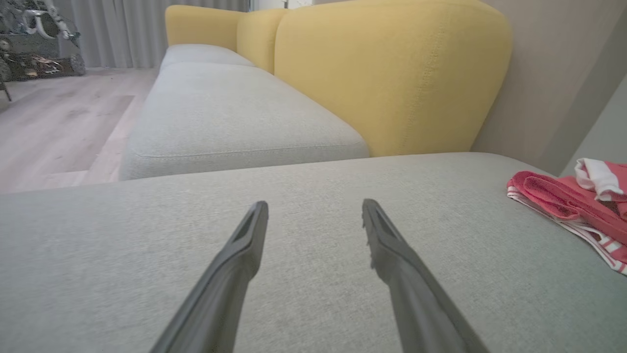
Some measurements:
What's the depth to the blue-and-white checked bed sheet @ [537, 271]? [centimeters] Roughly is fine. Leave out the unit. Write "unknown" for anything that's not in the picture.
unknown
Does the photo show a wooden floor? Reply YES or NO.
YES
